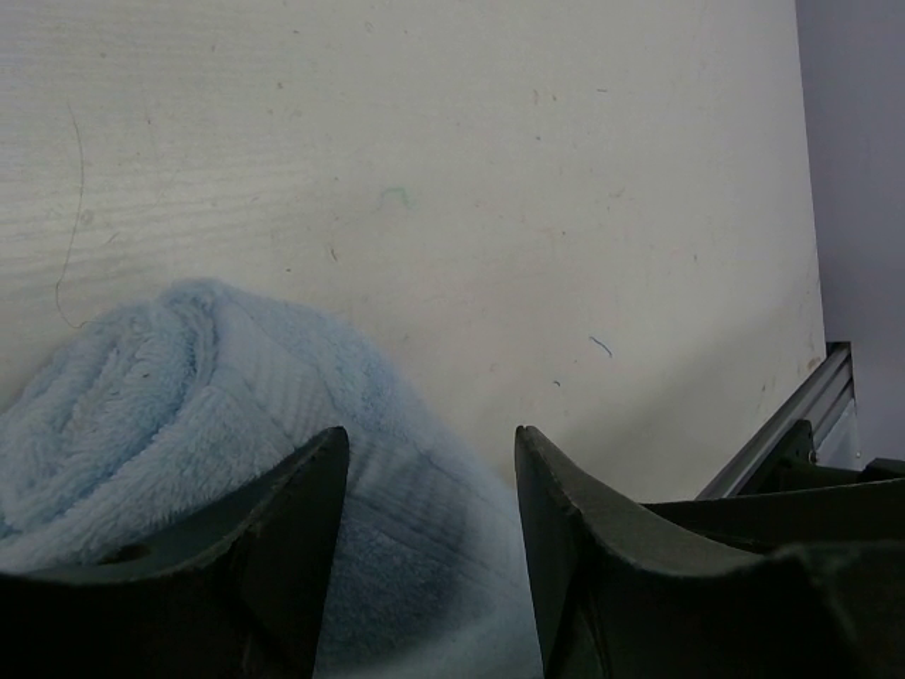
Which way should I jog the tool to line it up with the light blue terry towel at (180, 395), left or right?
Confirmed: left.
